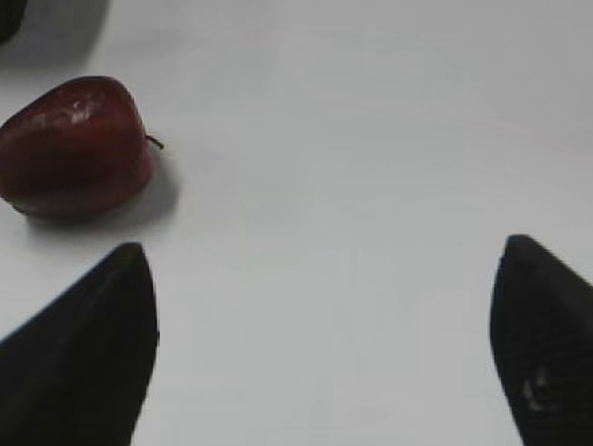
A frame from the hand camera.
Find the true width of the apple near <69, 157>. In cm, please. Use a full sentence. For the apple near <69, 157>, the width is 7.3 cm.
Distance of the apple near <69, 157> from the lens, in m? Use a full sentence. Measured from the camera, the apple near <69, 157> is 0.311 m away.
